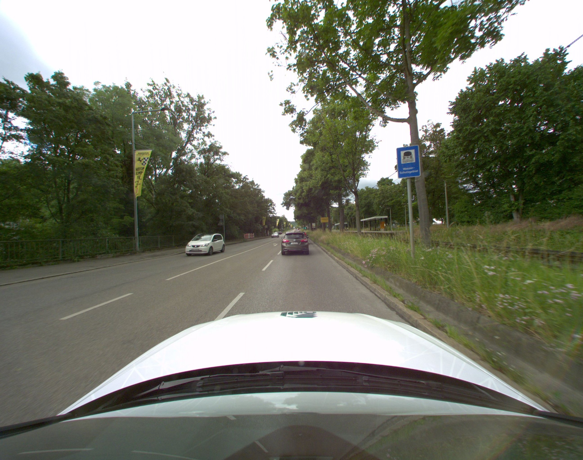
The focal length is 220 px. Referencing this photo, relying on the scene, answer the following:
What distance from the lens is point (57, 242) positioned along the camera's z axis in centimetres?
1226

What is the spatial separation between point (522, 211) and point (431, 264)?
19.6m

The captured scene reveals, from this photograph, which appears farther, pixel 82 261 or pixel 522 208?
pixel 522 208

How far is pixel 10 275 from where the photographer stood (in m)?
7.79

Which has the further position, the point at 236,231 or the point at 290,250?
the point at 236,231

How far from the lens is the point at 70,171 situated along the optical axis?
11580 mm

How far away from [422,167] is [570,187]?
15.6 m

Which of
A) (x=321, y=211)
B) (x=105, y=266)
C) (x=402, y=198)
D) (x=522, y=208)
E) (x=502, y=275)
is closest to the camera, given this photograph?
(x=502, y=275)

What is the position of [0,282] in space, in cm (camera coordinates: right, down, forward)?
(-925, 166, 683)

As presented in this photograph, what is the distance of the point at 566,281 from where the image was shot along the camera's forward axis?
246 centimetres

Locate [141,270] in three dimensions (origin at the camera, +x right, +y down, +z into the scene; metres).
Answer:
(-6.19, 1.65, 8.74)

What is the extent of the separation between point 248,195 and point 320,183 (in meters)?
30.3

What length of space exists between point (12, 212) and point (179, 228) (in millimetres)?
11571

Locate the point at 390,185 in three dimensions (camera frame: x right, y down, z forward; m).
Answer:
(20.94, -9.40, 48.07)

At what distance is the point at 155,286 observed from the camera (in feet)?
19.8

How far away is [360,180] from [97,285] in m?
17.7

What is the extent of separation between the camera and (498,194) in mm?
20241

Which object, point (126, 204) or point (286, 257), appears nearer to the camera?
point (286, 257)

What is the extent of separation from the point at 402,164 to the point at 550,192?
18267 millimetres

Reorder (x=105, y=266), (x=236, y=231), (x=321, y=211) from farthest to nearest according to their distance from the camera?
(x=236, y=231), (x=321, y=211), (x=105, y=266)

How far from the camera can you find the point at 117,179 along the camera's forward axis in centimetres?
1463

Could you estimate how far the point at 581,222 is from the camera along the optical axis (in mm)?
12792

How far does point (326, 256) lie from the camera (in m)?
12.6
